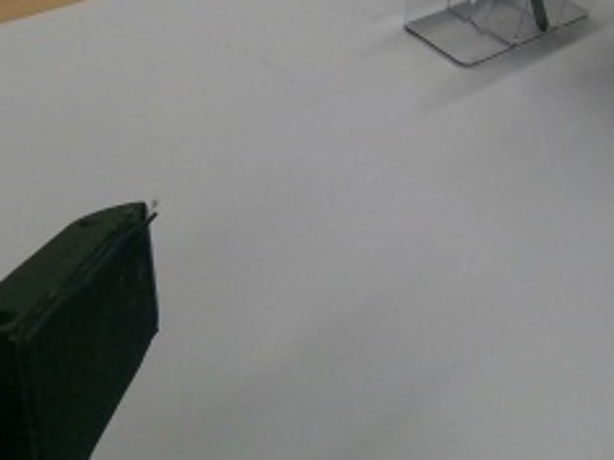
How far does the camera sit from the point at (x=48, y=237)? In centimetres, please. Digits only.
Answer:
23.8
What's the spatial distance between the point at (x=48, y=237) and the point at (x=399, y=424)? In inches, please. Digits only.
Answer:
6.2
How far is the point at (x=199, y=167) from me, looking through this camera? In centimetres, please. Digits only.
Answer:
26.7
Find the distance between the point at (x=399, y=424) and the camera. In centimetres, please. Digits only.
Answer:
19.0
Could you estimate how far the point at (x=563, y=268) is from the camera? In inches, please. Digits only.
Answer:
9.1
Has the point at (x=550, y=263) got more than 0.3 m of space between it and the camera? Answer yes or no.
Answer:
No
